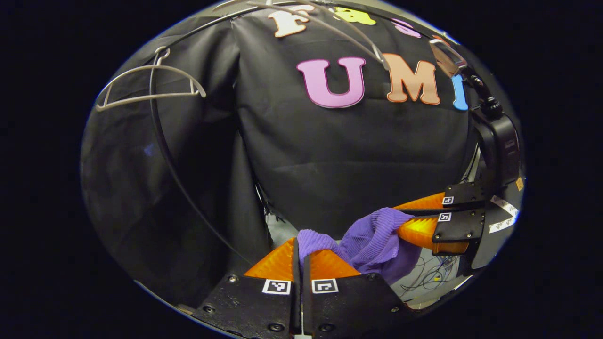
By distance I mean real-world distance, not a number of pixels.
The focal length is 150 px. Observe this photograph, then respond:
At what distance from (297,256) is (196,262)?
1.893ft

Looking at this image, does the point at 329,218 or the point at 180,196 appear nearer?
the point at 180,196

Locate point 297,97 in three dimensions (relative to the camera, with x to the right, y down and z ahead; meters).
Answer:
(-0.015, -0.356, 0.576)

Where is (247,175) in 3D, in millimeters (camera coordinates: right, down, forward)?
(-252, 27, 679)

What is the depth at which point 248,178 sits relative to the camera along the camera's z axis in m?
0.680

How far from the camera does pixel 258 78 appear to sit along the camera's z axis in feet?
1.835

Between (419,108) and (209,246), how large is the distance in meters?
1.109

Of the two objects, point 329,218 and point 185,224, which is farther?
point 329,218

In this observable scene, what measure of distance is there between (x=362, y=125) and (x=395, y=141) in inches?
6.74

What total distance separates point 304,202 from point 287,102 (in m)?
0.540

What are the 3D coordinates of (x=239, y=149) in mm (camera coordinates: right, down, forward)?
(-293, -112, 666)

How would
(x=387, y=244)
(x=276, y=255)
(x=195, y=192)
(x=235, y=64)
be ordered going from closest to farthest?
(x=276, y=255)
(x=387, y=244)
(x=195, y=192)
(x=235, y=64)

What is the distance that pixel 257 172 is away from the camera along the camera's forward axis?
722 millimetres

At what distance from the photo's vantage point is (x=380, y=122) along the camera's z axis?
54.0cm

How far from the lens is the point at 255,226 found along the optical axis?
0.669m

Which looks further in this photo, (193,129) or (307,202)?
(307,202)

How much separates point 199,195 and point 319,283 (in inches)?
21.34

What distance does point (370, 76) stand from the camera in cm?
45.4

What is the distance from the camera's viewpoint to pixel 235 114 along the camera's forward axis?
0.625 meters

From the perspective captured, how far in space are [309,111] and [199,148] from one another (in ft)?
1.526

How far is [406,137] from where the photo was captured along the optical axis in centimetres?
52.9

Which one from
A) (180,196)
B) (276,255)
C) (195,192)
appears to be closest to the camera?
(276,255)

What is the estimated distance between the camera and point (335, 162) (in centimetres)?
64.6
